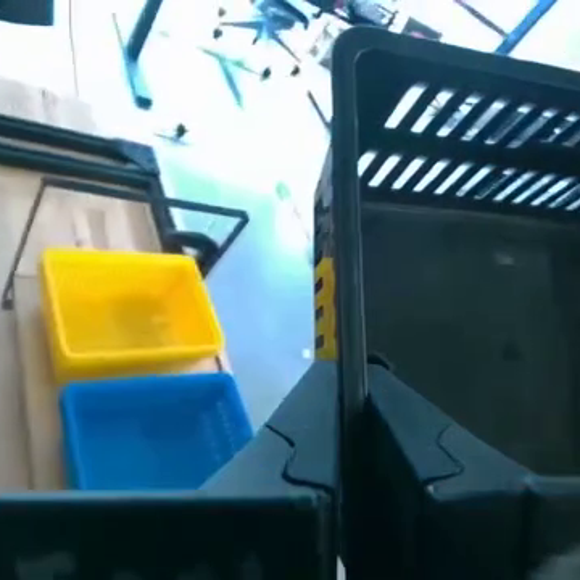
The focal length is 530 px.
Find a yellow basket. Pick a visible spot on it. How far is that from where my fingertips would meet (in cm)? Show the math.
Where the fingertips would meet: pixel (346, 381), depth ~ 10.9 cm
Yellow basket: pixel (132, 324), depth ~ 59.0 cm
Ahead = object depth - fingertip depth = 59.0 - 10.9 = 48.1 cm
Right of the fingertips ~ -19.3 cm
Down from the fingertips ~ 1.8 cm
Total distance = sqrt(ahead**2 + right**2 + down**2) = sqrt(48.1**2 + (-19.3)**2 + 1.8**2) = 51.9 cm
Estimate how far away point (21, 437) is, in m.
0.464
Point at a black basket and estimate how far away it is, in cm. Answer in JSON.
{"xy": [559, 207], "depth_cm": 19.9}
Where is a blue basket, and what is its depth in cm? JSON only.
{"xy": [153, 427], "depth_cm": 50.8}
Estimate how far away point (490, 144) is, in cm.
16.3
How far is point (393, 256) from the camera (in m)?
0.183
